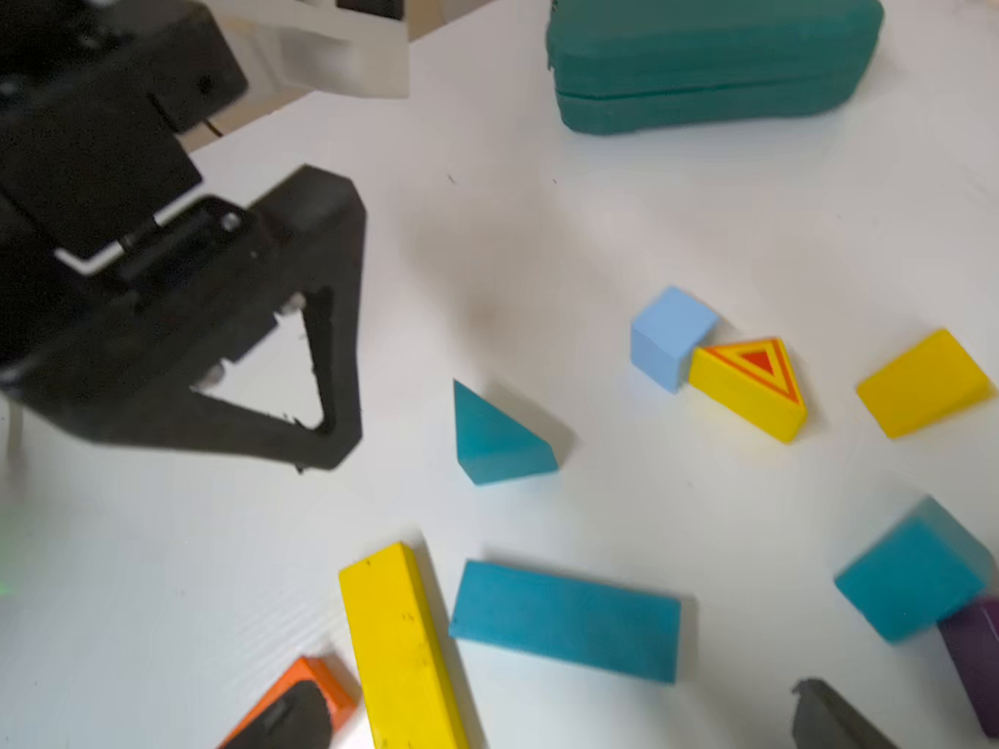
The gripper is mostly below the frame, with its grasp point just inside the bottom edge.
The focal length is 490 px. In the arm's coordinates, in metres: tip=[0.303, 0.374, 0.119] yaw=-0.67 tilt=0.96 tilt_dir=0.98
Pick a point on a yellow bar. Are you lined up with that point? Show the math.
Yellow bar: pixel (404, 675)
Going straight down, the gripper lands at: (581, 713)
Error right in the image ~ -0.069 m
Error up in the image ~ 0.012 m
Image right, in the arm's axes = (cos(yaw), sin(yaw)) = (cos(-0.67), sin(-0.67)) = (0.784, -0.621)
Image up, in the arm's axes = (-sin(yaw), cos(yaw)) = (0.621, 0.784)
Move = error right * image right + error up * image up = -0.069 * (0.784, -0.621) + 0.012 * (0.621, 0.784) = (-0.047, 0.052) m
New position = tip + move = (0.303, 0.374) + (-0.047, 0.052) = (0.256, 0.426) m
Length of the move = sqrt((-0.047)**2 + 0.052**2) = 0.070 m
Lined up (within 0.02 m)? 0.070 >= 0.02, so no
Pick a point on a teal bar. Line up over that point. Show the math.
Teal bar: pixel (567, 619)
Going straight down, the gripper lands at: (581, 713)
Error right in the image ~ -0.004 m
Error up in the image ~ 0.031 m
Image right, in the arm's axes = (cos(yaw), sin(yaw)) = (cos(-0.67), sin(-0.67)) = (0.784, -0.621)
Image up, in the arm's axes = (-sin(yaw), cos(yaw)) = (0.621, 0.784)
Move = error right * image right + error up * image up = -0.004 * (0.784, -0.621) + 0.031 * (0.621, 0.784) = (0.016, 0.027) m
New position = tip + move = (0.303, 0.374) + (0.016, 0.027) = (0.319, 0.401) m
Length of the move = sqrt(0.016**2 + 0.027**2) = 0.031 m
Lined up already (within 0.02 m)? 0.031 >= 0.02, so no
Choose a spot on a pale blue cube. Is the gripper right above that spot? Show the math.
Pale blue cube: pixel (669, 335)
Going straight down, the gripper lands at: (581, 713)
Error right in the image ~ 0.046 m
Error up in the image ~ 0.147 m
Image right, in the arm's axes = (cos(yaw), sin(yaw)) = (cos(-0.67), sin(-0.67)) = (0.784, -0.621)
Image up, in the arm's axes = (-sin(yaw), cos(yaw)) = (0.621, 0.784)
Move = error right * image right + error up * image up = 0.046 * (0.784, -0.621) + 0.147 * (0.621, 0.784) = (0.127, 0.087) m
New position = tip + move = (0.303, 0.374) + (0.127, 0.087) = (0.430, 0.461) m
Length of the move = sqrt(0.127**2 + 0.087**2) = 0.154 m
Lined up (within 0.02 m)? 0.154 >= 0.02, so no
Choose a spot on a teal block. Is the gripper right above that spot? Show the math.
Teal block: pixel (912, 566)
Going straight down, the gripper lands at: (581, 713)
Error right in the image ~ 0.126 m
Error up in the image ~ 0.047 m
Image right, in the arm's axes = (cos(yaw), sin(yaw)) = (cos(-0.67), sin(-0.67)) = (0.784, -0.621)
Image up, in the arm's axes = (-sin(yaw), cos(yaw)) = (0.621, 0.784)
Move = error right * image right + error up * image up = 0.126 * (0.784, -0.621) + 0.047 * (0.621, 0.784) = (0.128, -0.041) m
New position = tip + move = (0.303, 0.374) + (0.128, -0.041) = (0.431, 0.333) m
Length of the move = sqrt(0.128**2 + (-0.041)**2) = 0.134 m
Lined up (within 0.02 m)? 0.134 >= 0.02, so no
